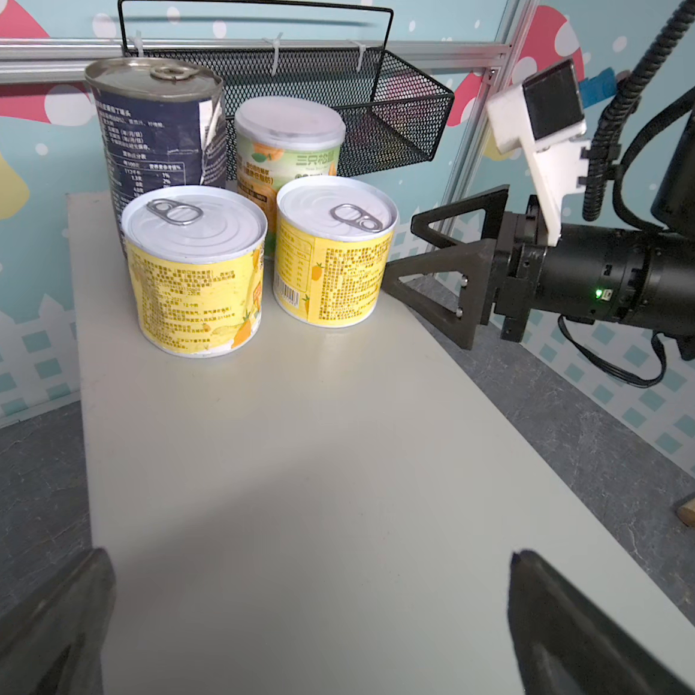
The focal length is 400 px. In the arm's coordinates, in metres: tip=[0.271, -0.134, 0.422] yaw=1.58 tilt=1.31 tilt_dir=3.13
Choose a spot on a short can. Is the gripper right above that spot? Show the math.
Short can: pixel (290, 131)
Spot straight below the gripper: (286, 659)
Gap right in the image ≈ -0.012 m
Gap up in the image ≈ 0.235 m
Image right, in the arm's axes = (cos(yaw), sin(yaw)) = (cos(1.58), sin(1.58)) = (-0.009, 1.000)
Image up, in the arm's axes = (-sin(yaw), cos(yaw)) = (-1.000, -0.009)
Move = gap right × image right + gap up × image up = -0.012 × (-0.009, 1.000) + 0.235 × (-1.000, -0.009) = (-0.235, -0.014) m
Target = tip + move = (0.271, -0.134) + (-0.235, -0.014) = (0.036, -0.148) m
Length of the move = √((-0.235)² + (-0.014)²) = 0.235 m
Lined up (within 0.02 m)? 0.235 ≥ 0.02, so no
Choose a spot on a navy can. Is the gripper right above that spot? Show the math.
Navy can: pixel (158, 96)
Spot straight below the gripper: (286, 659)
Gap right in the image ≈ -0.081 m
Gap up in the image ≈ 0.201 m
Image right, in the arm's axes = (cos(yaw), sin(yaw)) = (cos(1.58), sin(1.58)) = (-0.009, 1.000)
Image up, in the arm's axes = (-sin(yaw), cos(yaw)) = (-1.000, -0.009)
Move = gap right × image right + gap up × image up = -0.081 × (-0.009, 1.000) + 0.201 × (-1.000, -0.009) = (-0.200, -0.083) m
Target = tip + move = (0.271, -0.134) + (-0.200, -0.083) = (0.071, -0.217) m
Length of the move = √((-0.200)² + (-0.083)²) = 0.217 m
Lined up (within 0.02 m)? 0.217 ≥ 0.02, so no
